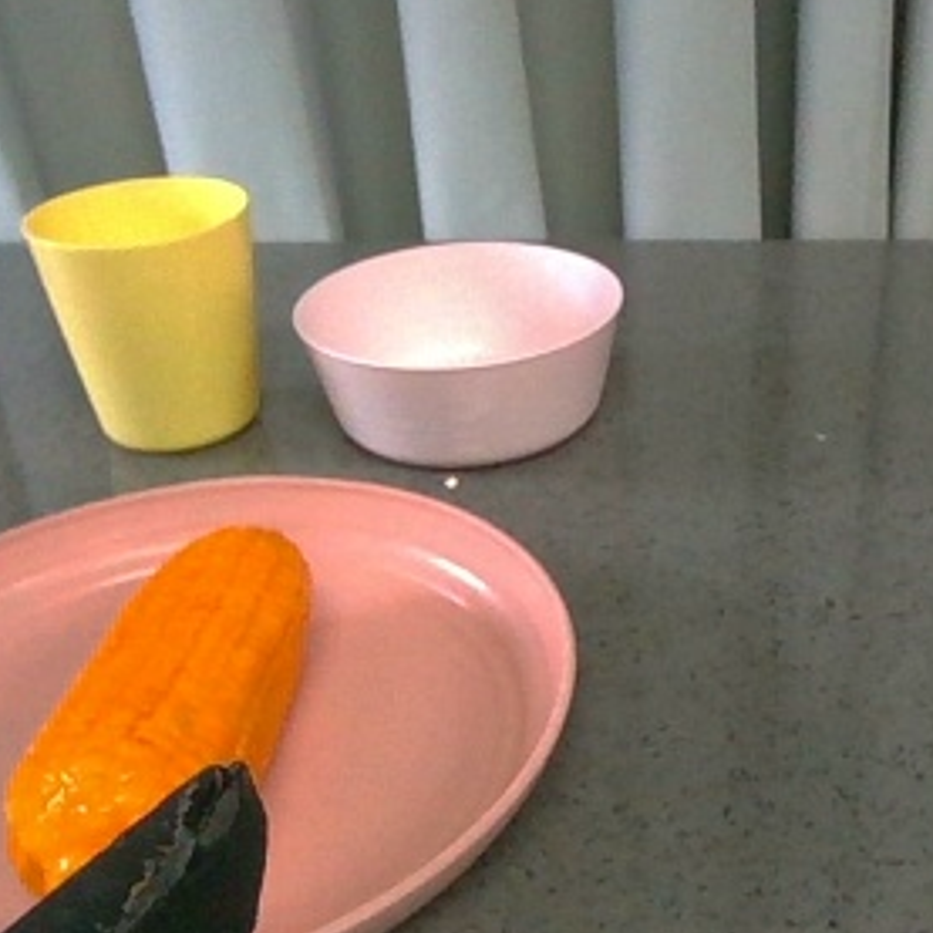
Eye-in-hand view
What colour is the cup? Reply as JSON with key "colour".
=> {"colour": "yellow"}
How long is the cup seen at x=146, y=311?
=> Around 105 mm
Find the true width of the cup seen at x=146, y=311.
=> Around 68 mm
Give the depth of the cup seen at x=146, y=311 relative to the camera.
=> Around 460 mm
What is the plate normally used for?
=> It is normally used for serving and eating food.
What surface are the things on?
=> They are on a dark grey, speckled tabletop.
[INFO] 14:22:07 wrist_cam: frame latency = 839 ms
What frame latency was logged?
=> The logged frame latency was 839 ms.
